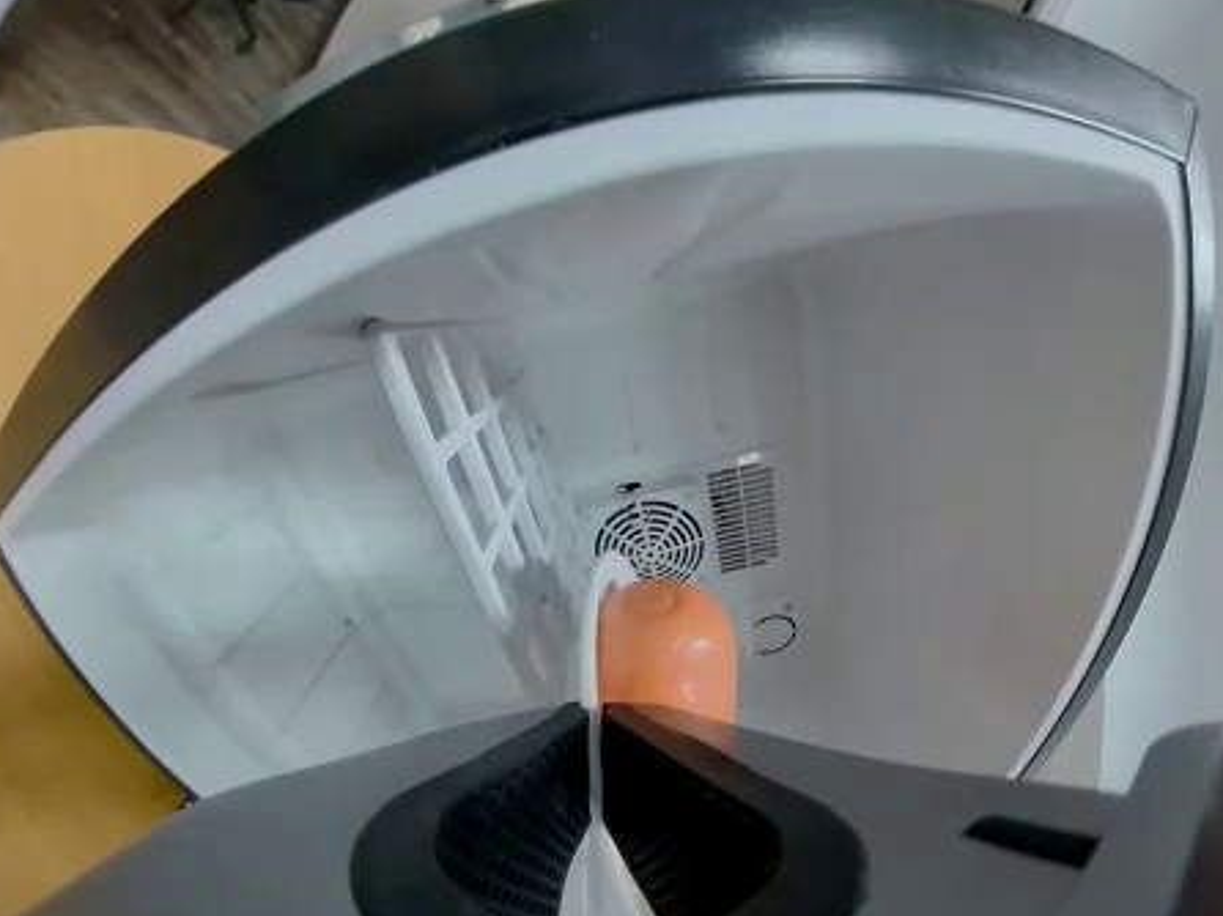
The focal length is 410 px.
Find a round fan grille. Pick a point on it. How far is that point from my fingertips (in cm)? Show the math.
Where the fingertips would meet: at (621, 691), depth ≈ 11.0 cm
Round fan grille: at (659, 536), depth ≈ 29.5 cm
Ahead = object depth - fingertip depth = 29.5 - 11.0 = 18.5 cm
Right of the fingertips ≈ 3.9 cm
Down from the fingertips ≈ -2.8 cm
Distance = √(ahead² + right² + down²) = √(18.5² + 3.9² + (-2.8)²) = 19.1 cm
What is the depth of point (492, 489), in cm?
13.7
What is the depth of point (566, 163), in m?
0.045
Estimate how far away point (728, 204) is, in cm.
6.6
